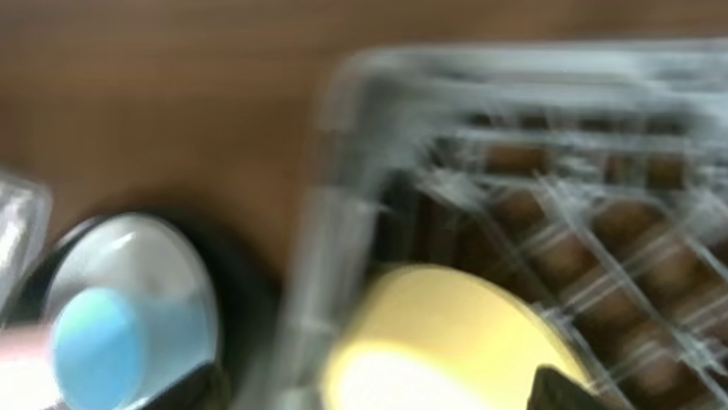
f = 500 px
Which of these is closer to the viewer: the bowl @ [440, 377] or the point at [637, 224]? bowl @ [440, 377]
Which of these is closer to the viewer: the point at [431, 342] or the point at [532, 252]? point at [431, 342]
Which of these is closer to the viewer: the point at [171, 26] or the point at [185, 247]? point at [185, 247]
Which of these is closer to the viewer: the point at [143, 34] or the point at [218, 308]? point at [218, 308]
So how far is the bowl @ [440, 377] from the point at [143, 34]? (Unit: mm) 442
